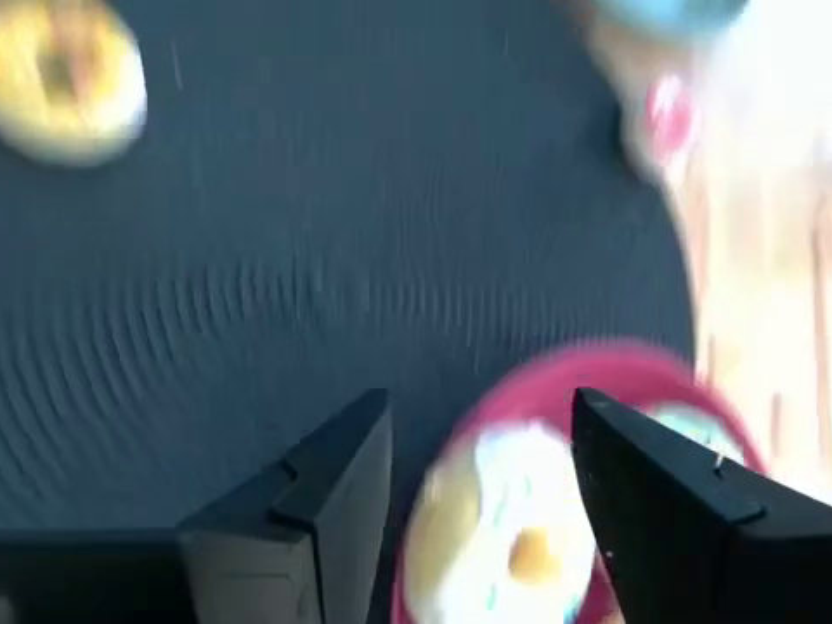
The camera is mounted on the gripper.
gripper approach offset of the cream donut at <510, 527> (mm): 43
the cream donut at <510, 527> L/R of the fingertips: right
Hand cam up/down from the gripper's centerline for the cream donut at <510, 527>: down
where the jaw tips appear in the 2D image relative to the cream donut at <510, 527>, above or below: above
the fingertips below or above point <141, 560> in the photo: above
